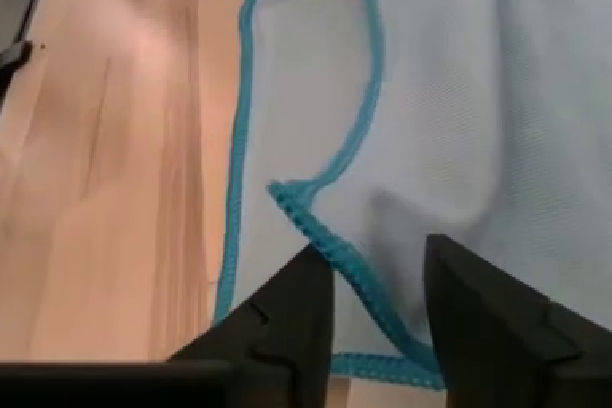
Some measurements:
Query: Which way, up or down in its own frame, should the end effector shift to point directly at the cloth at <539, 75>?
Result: up
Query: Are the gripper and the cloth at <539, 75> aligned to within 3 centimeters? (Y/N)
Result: N
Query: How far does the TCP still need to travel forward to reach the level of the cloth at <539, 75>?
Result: 6.3 centimeters
